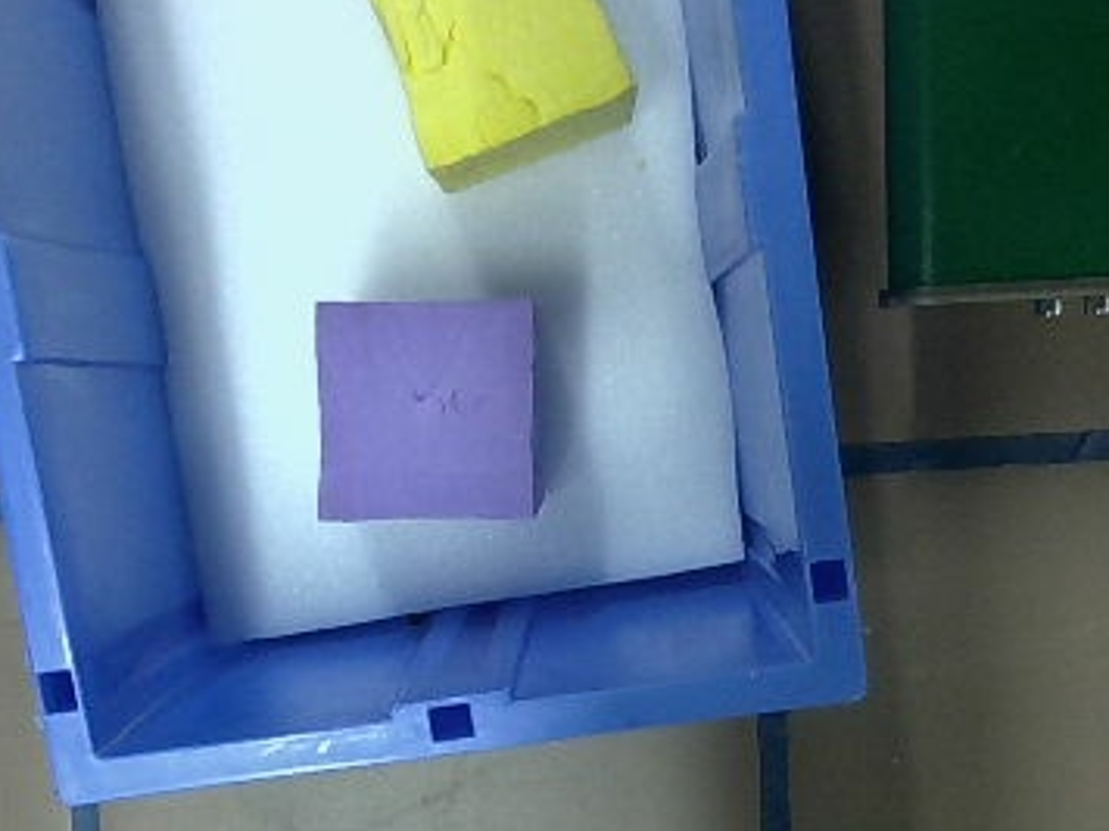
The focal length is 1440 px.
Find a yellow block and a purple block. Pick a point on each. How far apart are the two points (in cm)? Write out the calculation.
Yellow block: at (487, 20), depth ≈ 37.8 cm
Purple block: at (428, 406), depth ≈ 38.6 cm
Difference in the image plane ≈ 10.2 cm
Depth difference = 38.6 − 37.8 = 0.8 cm
Total distance = √(difference in the image plane² + depth difference²) = √(10.2² + 0.8²) = 10.2 cm
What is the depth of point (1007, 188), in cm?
39.0
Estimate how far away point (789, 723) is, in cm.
49.3
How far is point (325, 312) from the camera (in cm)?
38.4
